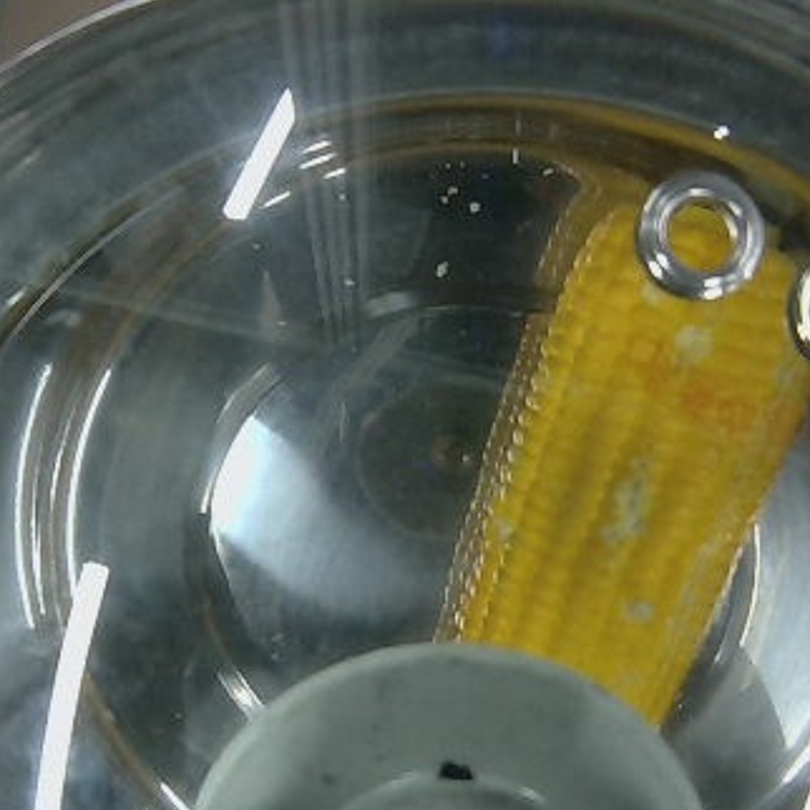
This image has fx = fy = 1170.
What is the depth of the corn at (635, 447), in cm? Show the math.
Actual span ~ 5.4 cm
Opposite edges: (506, 395), (762, 499)
Apparent span = sqrt((762 - 506)**2 + (499 - 395)**2) = 276 px
Depth = focal length * actual span / apparent span = 1170 * 5.4 / 276 = 22.9 cm
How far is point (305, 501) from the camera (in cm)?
26.2
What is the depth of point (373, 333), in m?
0.235
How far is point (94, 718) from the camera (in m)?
0.245
